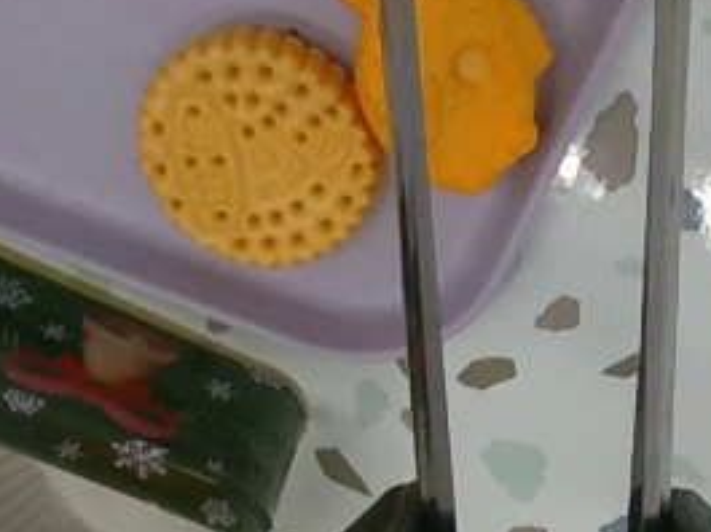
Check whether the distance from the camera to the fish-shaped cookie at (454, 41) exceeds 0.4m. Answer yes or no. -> no
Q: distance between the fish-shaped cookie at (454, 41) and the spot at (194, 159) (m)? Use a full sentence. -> Between the fish-shaped cookie at (454, 41) and the spot at (194, 159), the distance is 0.059m.
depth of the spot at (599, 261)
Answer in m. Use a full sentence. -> Along the camera's viewing axis, the spot at (599, 261) is 0.230m out.
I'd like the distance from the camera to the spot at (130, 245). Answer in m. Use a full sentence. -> The spot at (130, 245) appears at a camera distance of 0.240m.
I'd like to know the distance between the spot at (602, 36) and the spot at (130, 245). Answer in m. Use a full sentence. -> As the crow flies, the spot at (602, 36) to the spot at (130, 245) is 0.109m.
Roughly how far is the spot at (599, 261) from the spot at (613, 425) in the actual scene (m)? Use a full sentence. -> The Euclidean distance from the spot at (599, 261) to the spot at (613, 425) measures 0.044m.
